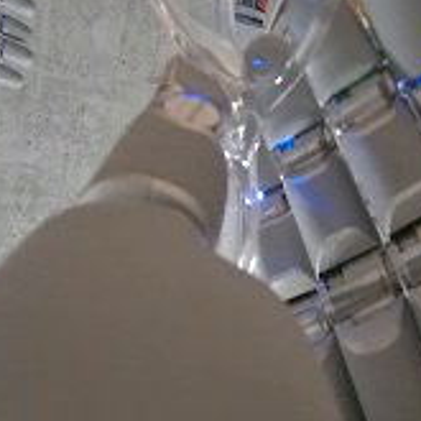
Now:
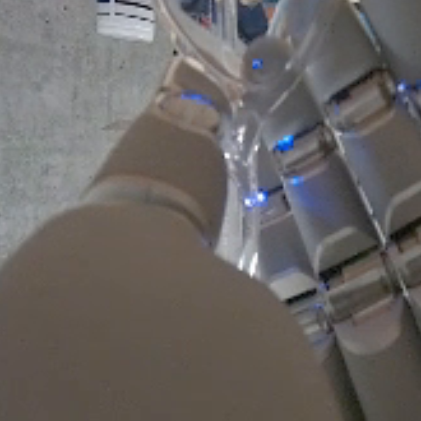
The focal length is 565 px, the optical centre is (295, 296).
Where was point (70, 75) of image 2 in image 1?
[121, 18]
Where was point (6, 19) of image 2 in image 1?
out of view
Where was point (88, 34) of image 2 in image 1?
out of view
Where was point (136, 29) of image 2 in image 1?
out of view
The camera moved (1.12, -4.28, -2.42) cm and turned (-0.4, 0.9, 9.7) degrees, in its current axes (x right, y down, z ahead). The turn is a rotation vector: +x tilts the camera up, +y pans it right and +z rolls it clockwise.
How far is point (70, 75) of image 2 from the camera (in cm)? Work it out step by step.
Match in image 1: (121, 18)
Lens distortion: small, but non-square pixels can throw off triangulation
Estimated depth ≈ 123.7 cm
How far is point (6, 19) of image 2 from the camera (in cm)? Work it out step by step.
Match in image 1: out of view, so can't triangulate
Estimated depth ≈ 107.8 cm
